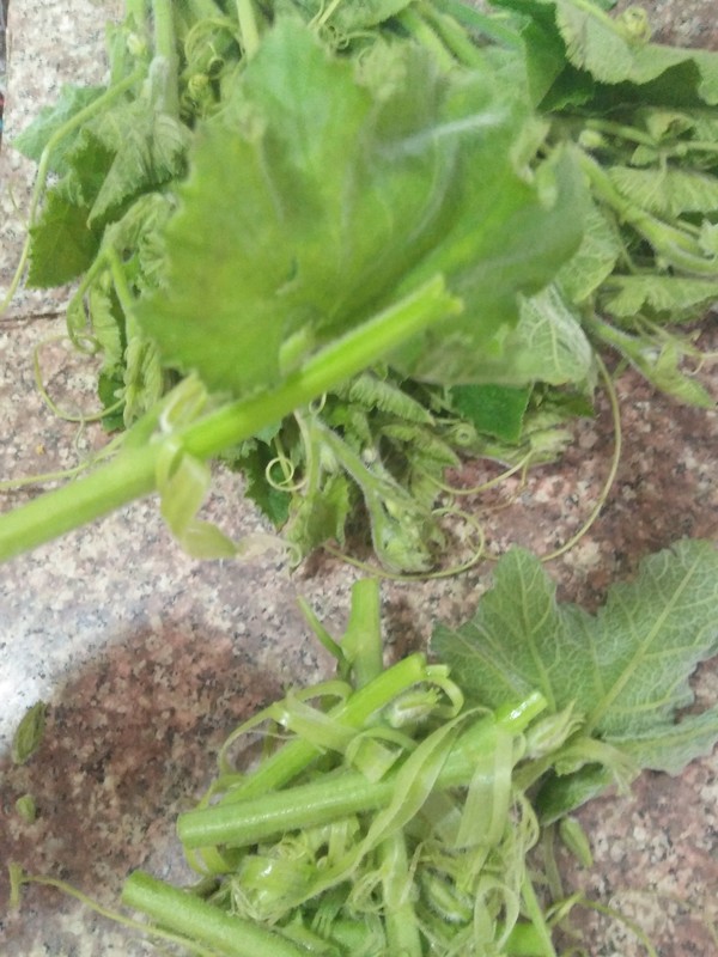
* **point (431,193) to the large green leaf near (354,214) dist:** 23 millimetres
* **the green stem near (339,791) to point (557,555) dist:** 128 millimetres
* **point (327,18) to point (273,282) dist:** 224 millimetres
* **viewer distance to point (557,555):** 525 millimetres
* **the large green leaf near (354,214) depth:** 351 millimetres
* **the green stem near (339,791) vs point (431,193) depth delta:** 103 millimetres
